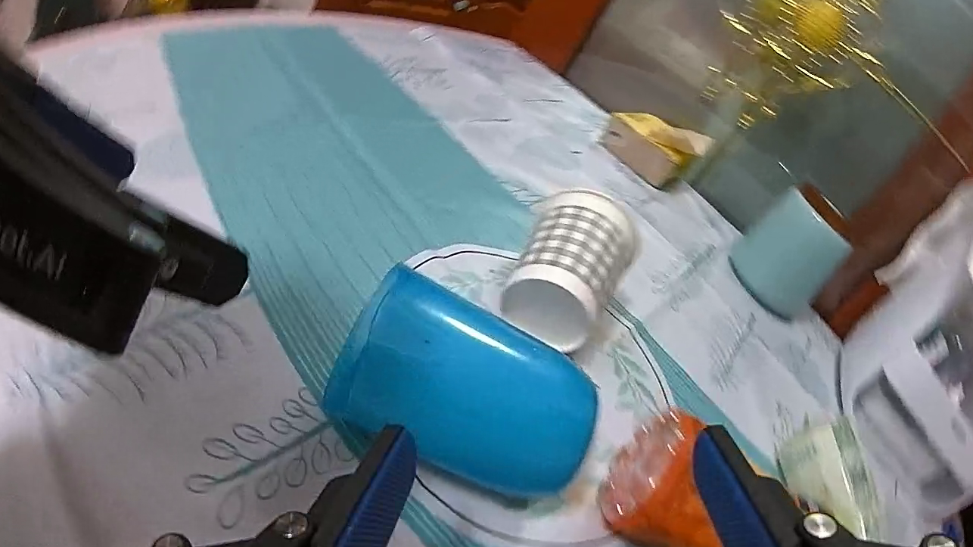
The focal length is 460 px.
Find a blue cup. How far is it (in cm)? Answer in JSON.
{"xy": [495, 406], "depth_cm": 16.6}
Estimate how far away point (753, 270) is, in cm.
48.3
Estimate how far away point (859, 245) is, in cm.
57.4
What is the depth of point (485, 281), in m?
0.28
